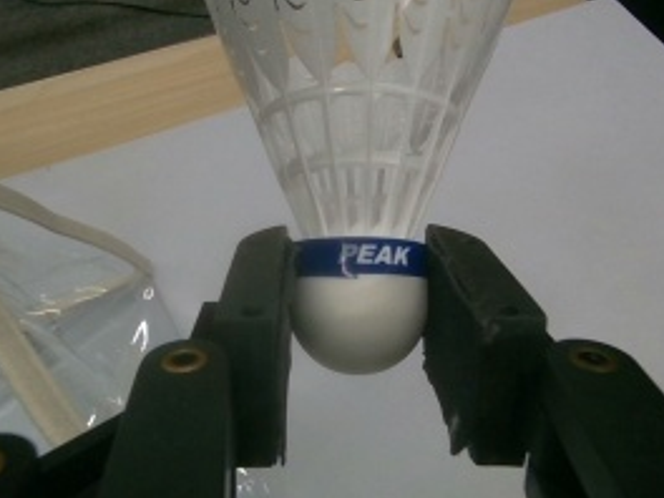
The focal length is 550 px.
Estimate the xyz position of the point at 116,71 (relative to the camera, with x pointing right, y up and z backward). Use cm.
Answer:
(-18.2, 15.0, -44.7)

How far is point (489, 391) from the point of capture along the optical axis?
7.4cm

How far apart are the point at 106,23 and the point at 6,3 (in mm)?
243

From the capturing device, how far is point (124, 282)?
337mm

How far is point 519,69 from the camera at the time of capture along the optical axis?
1.703 feet

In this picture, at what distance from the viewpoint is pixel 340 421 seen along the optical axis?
33.0 centimetres

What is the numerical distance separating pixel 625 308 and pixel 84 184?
401mm

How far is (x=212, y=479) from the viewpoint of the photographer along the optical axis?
52 mm

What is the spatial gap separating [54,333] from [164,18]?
1.263 metres

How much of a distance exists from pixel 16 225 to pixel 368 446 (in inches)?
10.37

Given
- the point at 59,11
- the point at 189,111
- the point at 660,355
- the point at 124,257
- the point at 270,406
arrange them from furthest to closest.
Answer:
1. the point at 59,11
2. the point at 189,111
3. the point at 660,355
4. the point at 124,257
5. the point at 270,406

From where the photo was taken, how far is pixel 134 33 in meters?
1.323

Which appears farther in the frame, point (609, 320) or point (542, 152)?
point (542, 152)

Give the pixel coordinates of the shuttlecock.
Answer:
[360,127]

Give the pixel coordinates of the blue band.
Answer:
(360, 260)

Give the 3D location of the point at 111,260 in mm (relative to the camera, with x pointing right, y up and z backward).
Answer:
(-142, -7, -342)

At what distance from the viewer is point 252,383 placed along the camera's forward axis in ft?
0.245

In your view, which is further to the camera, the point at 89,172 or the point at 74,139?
the point at 74,139

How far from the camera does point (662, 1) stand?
2.850 ft
